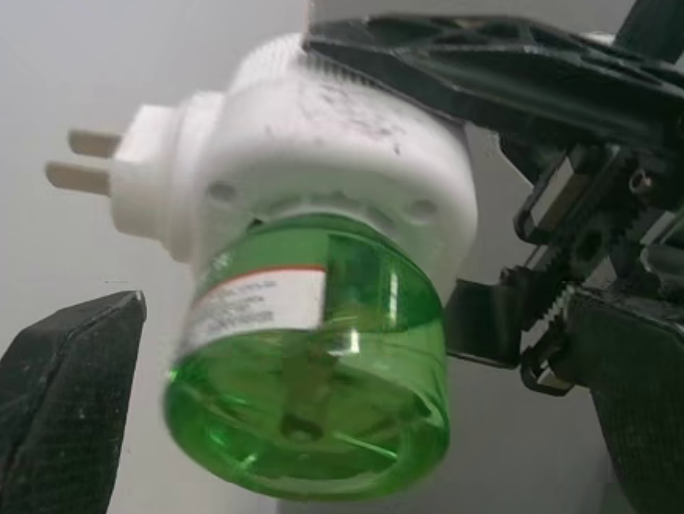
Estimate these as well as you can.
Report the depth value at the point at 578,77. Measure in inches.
4

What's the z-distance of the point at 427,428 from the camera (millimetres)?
88

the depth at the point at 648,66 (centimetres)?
12

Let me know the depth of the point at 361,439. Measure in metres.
0.09

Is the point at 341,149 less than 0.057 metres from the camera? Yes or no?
No.

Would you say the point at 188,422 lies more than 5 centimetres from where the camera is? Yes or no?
Yes.

